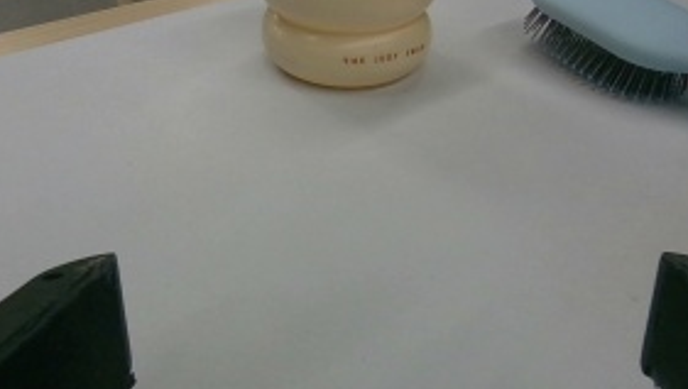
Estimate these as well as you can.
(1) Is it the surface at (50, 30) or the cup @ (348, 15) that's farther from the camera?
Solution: The more distant is the surface at (50, 30).
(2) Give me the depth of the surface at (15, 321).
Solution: It's roughly 6.7 centimetres from the lens.
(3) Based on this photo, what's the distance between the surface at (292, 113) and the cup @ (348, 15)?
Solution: approx 5.9 centimetres
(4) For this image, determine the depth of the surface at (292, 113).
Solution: Somewhere near 29.6 centimetres.
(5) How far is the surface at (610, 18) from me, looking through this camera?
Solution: About 30.8 centimetres from the camera.
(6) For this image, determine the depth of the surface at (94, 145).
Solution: Looks like 26.7 centimetres.
